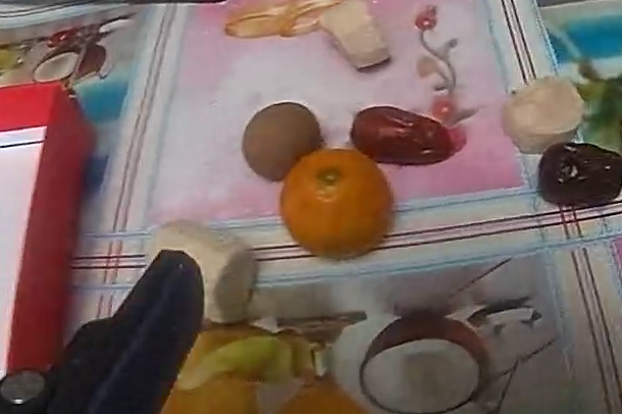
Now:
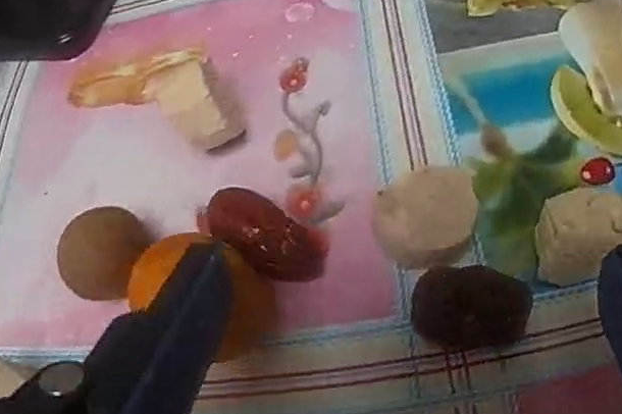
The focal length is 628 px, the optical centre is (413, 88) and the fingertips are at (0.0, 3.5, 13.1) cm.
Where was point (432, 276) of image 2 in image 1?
[550, 154]
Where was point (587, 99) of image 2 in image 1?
out of view
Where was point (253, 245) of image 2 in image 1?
[405, 138]
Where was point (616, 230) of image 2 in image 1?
out of view
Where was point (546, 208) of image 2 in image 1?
out of view
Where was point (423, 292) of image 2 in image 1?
[544, 166]
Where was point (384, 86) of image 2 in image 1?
[499, 28]
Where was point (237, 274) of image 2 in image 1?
[392, 159]
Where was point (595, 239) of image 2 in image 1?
out of view
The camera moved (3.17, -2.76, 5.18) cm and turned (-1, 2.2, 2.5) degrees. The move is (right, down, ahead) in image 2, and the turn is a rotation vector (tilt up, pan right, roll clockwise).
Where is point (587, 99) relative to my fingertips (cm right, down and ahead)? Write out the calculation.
Match in image 1: out of view, so can't triangulate
Depth by eye ≈ 17.7 cm
Right of the camera ≈ 5.1 cm
Down from the camera ≈ 0.3 cm
From the fingertips = (right, down, depth) - fingertips = (5.1, 0.3, 17.7) - (0.0, 3.5, 13.1) = (5.1, -3.2, 4.6) cm
Between the fingers? no
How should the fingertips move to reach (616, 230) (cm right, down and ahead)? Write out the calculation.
Match in image 1: out of view, so can't triangulate
Depth by eye ≈ 13.2 cm
Right of the camera ≈ 4.5 cm
Down from the camera ≈ 3.2 cm
From the fingertips = (right, down, depth) - fingertips = (4.5, 3.2, 13.2) - (0.0, 3.5, 13.1) = (4.5, -0.3, 0.1) cm
Between the fingers? maybe
